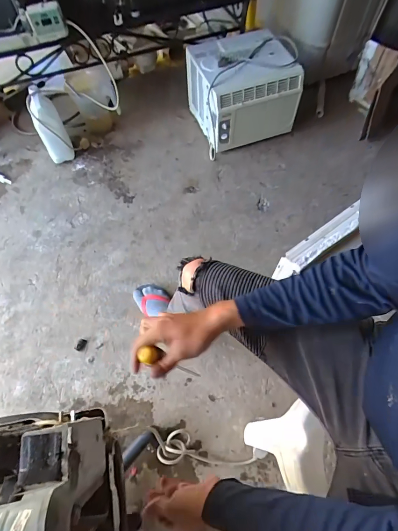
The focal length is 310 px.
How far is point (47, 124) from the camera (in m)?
1.36
